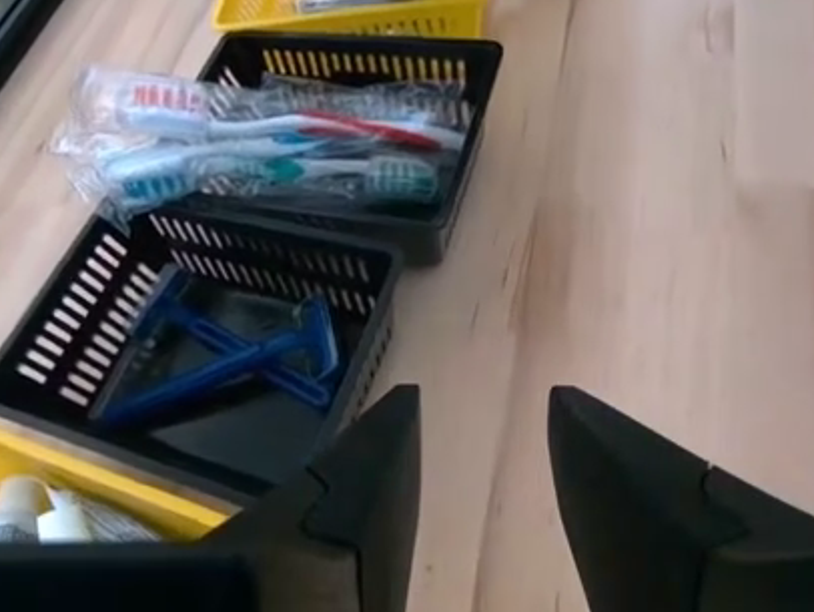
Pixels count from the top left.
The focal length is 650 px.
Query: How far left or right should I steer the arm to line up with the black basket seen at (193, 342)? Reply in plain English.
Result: Lining my fingers up with the black basket seen at (193, 342) takes a sideways move of 12.6cm to the left.
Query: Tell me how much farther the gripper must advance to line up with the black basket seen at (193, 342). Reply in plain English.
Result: In the gripper's forward direction, the gap from the tips to the black basket seen at (193, 342) measures 19.6cm.
